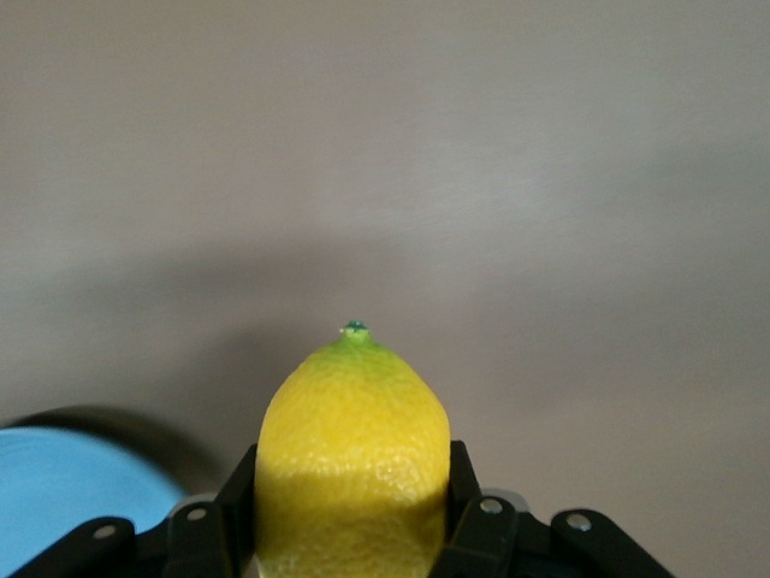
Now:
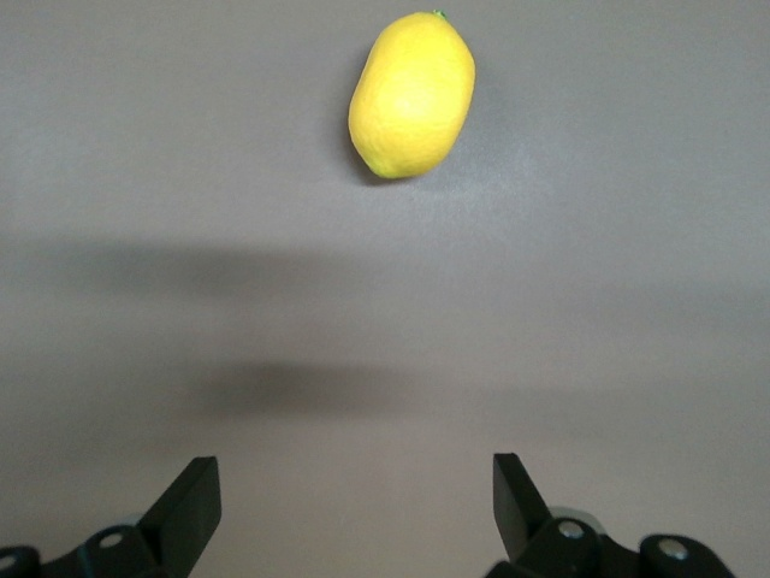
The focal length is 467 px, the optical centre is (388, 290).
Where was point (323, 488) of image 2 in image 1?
out of view
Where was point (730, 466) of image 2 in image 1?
out of view
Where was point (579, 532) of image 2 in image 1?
on the gripper
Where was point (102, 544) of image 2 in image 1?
on the gripper
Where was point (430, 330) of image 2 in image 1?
[684, 519]
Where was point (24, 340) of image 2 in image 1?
out of view
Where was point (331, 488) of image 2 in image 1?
out of view
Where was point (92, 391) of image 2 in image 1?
out of view
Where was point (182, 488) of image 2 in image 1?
on the gripper
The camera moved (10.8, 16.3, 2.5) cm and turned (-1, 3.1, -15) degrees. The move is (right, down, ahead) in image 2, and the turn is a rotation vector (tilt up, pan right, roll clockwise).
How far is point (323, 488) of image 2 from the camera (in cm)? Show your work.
In image 1: out of view, so can't triangulate
Depth ≈ 30.0 cm
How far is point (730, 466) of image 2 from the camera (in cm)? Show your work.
In image 1: out of view, so can't triangulate
Depth ≈ 32.2 cm
